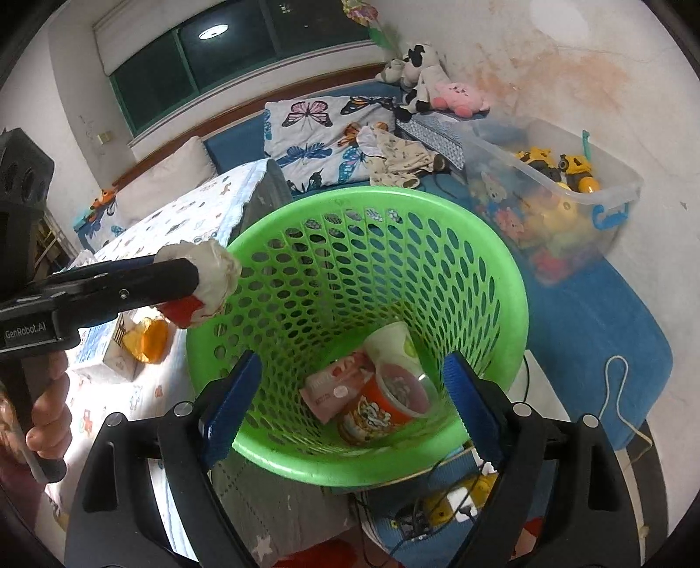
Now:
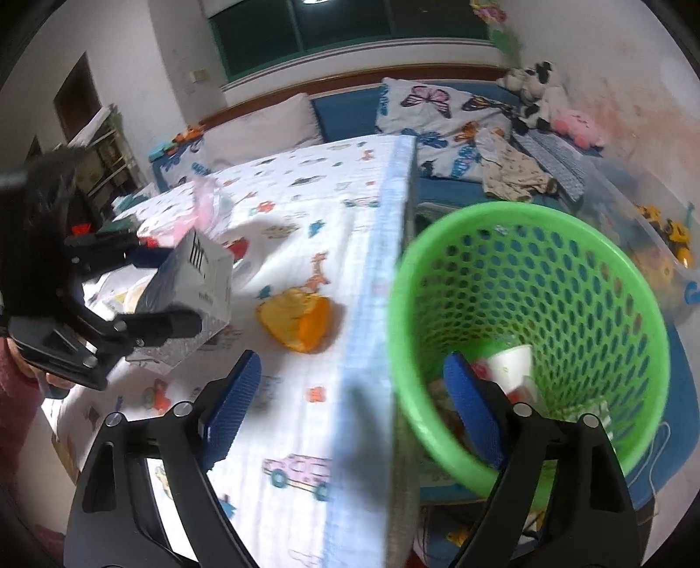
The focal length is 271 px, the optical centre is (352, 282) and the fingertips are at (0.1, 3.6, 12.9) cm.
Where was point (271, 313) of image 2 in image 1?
[129, 339]
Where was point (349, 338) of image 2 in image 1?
[177, 346]
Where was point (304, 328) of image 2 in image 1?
[143, 344]
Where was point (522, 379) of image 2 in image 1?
[396, 358]
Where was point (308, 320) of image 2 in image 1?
[145, 338]
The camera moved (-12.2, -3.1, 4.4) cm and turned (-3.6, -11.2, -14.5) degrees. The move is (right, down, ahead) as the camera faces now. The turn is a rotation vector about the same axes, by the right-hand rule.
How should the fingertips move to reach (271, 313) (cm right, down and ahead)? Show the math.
In image 1: (129, 339)
Lens distortion: too large to triangulate
Depth by eye ≈ 18.7 cm
Right of the camera ≈ -5.8 cm
Down from the camera ≈ 2.3 cm
From the fingertips = (right, down, depth) − fingertips = (-5.8, 2.3, 18.7) − (0.1, 3.6, 12.9) = (-5.9, -1.3, 5.8) cm
Is that point where the fingertips would close? no
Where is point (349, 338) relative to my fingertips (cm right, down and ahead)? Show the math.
In image 1: (177, 346)
Lens distortion: too large to triangulate
Depth by eye ≈ 19.0 cm
Right of the camera = (x − centre x) × depth / focal length = (349 − 352) × 19.0 / 271 = -0.2 cm
Down from the camera = (y − centre y) × depth / focal length = (338 − 282) × 19.0 / 271 = 3.9 cm
From the fingertips = (right, down, depth) − fingertips = (-0.2, 3.9, 19.0) − (0.1, 3.6, 12.9) = (-0.3, 0.3, 6.1) cm
Is that point where the fingertips would close? no
